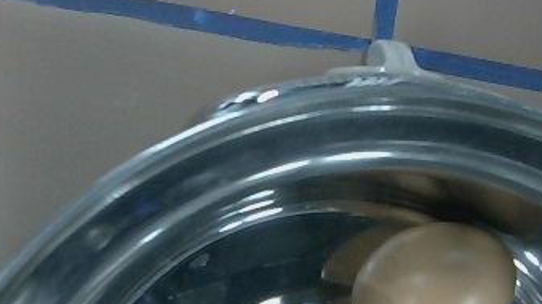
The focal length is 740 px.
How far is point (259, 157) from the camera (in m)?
0.18
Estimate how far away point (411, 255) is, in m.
0.23
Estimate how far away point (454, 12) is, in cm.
32.8
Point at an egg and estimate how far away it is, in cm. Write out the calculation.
Location: (434, 287)
Edges: (352, 290), (514, 290)
Span in pixels = 514 - 352 = 162 px
Physical span ~ 5.2 cm
Distance = focal length * physical span / span in pixels = 740 * 5.2 / 162 = 23.8 cm
